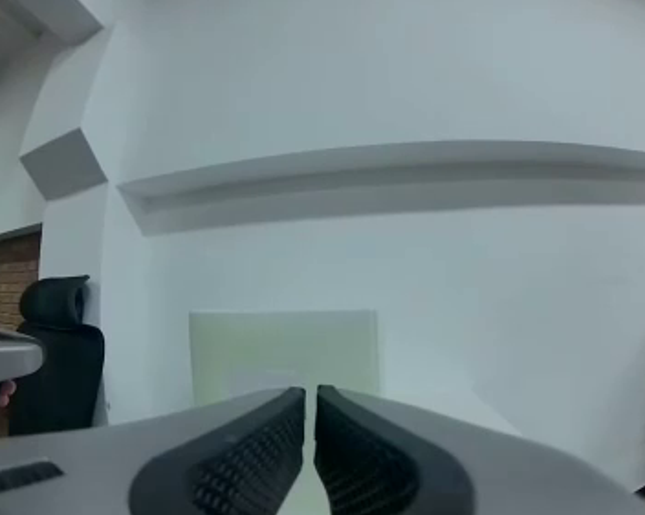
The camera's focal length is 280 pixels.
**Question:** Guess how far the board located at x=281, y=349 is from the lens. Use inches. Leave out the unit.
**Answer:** 11.3

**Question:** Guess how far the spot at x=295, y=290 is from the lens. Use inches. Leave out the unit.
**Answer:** 33.5

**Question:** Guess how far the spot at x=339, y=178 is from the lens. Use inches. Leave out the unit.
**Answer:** 34.7

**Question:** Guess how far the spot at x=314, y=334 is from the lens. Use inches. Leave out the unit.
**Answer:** 11.1

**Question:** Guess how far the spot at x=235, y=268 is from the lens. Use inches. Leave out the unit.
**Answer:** 34.7

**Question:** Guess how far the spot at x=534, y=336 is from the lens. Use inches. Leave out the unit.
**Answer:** 29.5

